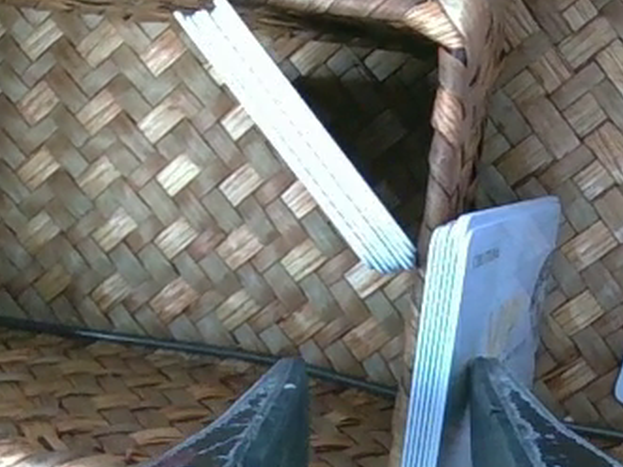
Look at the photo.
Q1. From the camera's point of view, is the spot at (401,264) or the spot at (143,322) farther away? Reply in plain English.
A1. Looks like the spot at (143,322).

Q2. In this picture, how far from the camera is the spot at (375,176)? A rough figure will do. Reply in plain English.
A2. Somewhere near 21 cm.

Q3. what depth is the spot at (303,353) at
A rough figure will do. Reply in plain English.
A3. About 23 cm from the camera.

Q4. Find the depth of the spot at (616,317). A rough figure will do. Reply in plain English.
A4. I'd estimate 20 cm.

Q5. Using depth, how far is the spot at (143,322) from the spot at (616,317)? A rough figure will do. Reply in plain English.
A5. Roughly 13 cm.

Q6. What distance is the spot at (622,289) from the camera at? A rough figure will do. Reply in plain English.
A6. About 20 cm.

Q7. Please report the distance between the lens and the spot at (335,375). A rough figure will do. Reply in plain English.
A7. Close to 22 cm.

